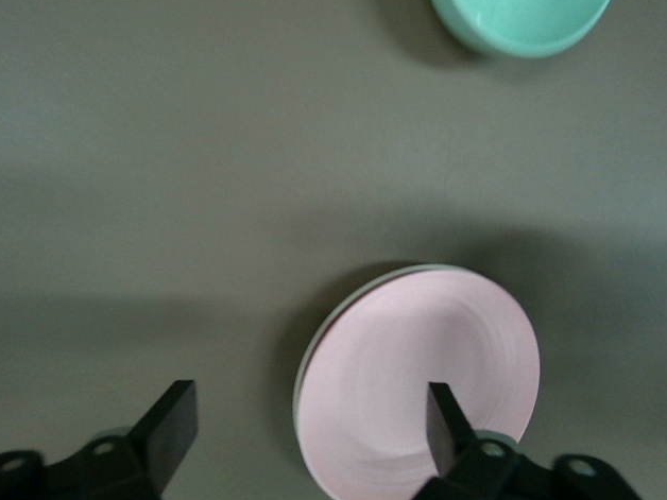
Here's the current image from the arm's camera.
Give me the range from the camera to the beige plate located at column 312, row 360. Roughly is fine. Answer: Roughly 11 in.
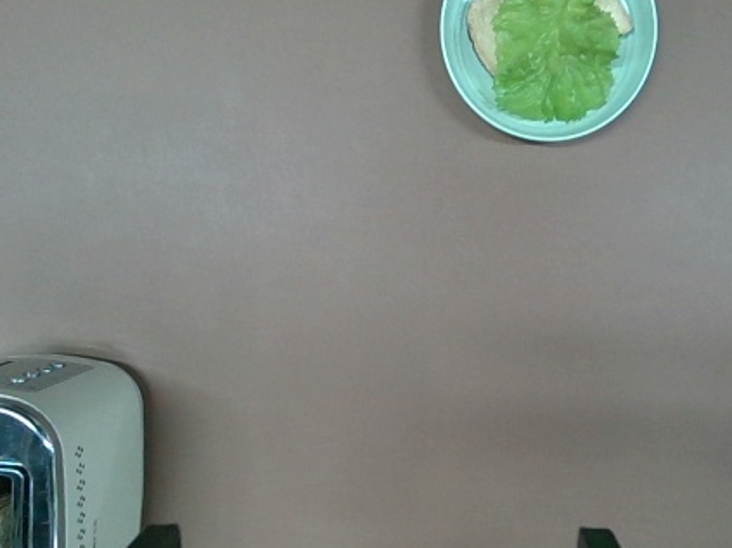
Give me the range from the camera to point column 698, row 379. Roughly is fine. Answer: Roughly 25 in.
